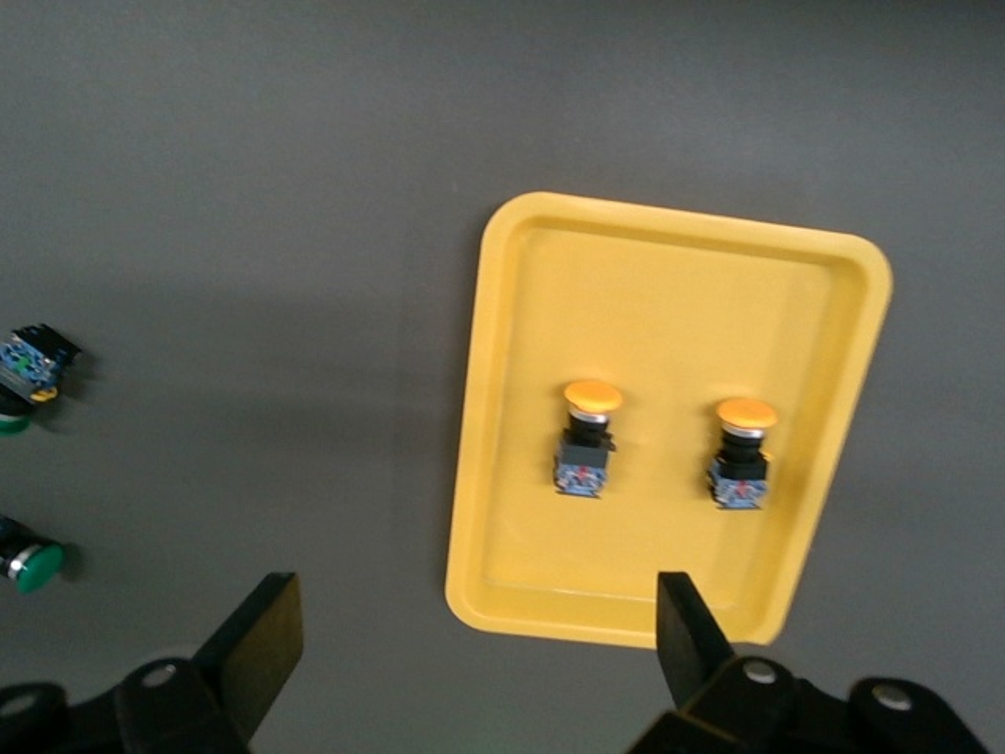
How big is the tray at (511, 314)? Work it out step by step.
Physical size ~ 26.7 cm
Edge pixels: (464, 406), (840, 448)
Size in the image = sqrt((840 - 464)**2 + (448 - 406)**2) = 378 px
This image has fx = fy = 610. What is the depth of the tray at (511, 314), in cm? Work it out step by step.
Depth = focal length * physical size / size in the image = 610 * 26.7 / 378 = 43.1 cm
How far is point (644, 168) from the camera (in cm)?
39.8
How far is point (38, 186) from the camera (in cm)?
41.0
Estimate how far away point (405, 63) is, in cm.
38.2
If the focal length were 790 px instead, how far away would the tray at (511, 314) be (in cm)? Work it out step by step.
Depth = focal length * physical size / size in the image = 790 * 26.7 / 378 = 55.8 cm
